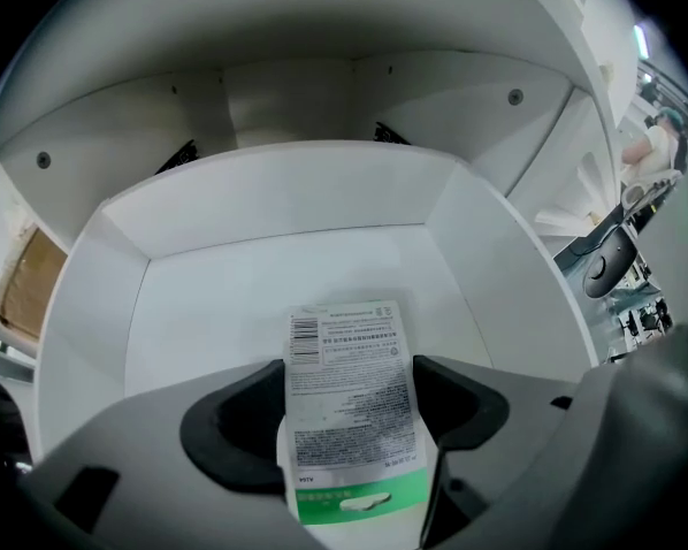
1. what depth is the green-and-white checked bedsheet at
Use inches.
Not found.
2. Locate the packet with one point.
column 343, row 343
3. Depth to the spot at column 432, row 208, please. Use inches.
~6.7 inches.
